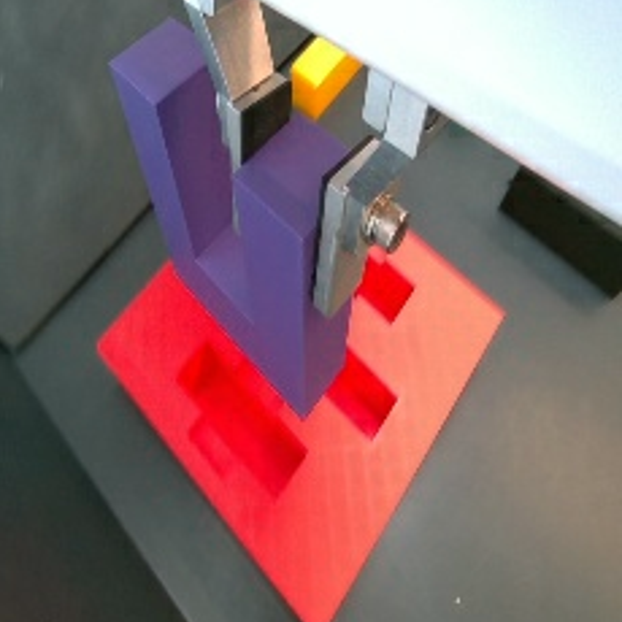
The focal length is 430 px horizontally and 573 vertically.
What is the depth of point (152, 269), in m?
0.422
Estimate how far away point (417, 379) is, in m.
0.316
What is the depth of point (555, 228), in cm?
39.2
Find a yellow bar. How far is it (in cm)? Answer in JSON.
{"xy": [320, 74], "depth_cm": 45.0}
